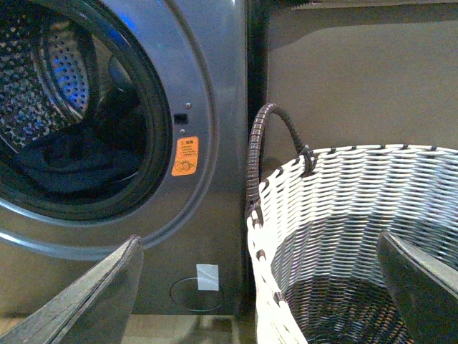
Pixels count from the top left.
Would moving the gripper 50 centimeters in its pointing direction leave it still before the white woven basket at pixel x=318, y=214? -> No.
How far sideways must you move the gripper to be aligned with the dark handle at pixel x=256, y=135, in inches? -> Approximately 0.6 inches to the right.
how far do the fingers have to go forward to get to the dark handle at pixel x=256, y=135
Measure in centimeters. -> 16.6 centimeters.
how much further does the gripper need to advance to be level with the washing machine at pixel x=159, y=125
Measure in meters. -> Approximately 0.292 meters.
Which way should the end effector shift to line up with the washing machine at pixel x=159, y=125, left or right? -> Left, as far as I can tell.
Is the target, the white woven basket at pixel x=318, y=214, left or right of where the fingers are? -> My answer: right.
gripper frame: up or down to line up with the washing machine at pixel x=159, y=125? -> In the end effector's frame, pointing straight at the washing machine at pixel x=159, y=125 requires the gripper to move down.
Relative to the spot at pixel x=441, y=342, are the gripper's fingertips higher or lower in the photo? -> In the photo, the gripper's fingertips appear higher than the spot at pixel x=441, y=342.
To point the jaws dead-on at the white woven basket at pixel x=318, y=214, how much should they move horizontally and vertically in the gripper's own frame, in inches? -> Shift 5.1 inches to the right and 8.1 inches down.
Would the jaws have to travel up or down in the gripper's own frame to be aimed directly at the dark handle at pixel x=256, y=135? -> For pointing at the dark handle at pixel x=256, y=135, the required vertical shift in the tool frame is down.
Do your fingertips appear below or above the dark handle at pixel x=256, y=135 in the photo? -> In the photo, the fingertips are below the dark handle at pixel x=256, y=135.
